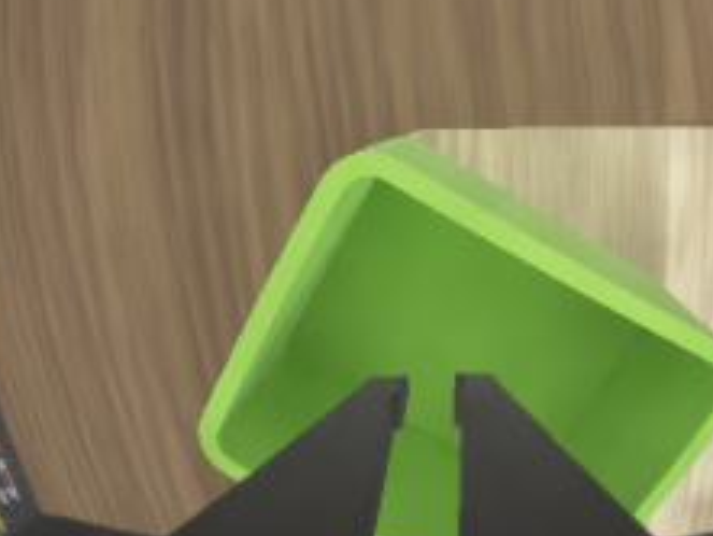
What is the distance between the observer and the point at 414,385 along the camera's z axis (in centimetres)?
25.1

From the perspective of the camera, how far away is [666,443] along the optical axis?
16.7 cm

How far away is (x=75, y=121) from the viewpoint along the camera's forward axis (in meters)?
0.255

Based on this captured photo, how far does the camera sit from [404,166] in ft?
0.485

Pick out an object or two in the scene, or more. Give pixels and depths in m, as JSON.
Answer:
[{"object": "bin", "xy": [466, 321], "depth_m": 0.239}]

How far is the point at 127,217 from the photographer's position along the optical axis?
0.261 metres

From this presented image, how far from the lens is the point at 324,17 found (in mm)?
223

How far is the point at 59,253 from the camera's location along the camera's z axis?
0.274 meters

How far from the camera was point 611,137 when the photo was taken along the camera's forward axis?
0.212 metres
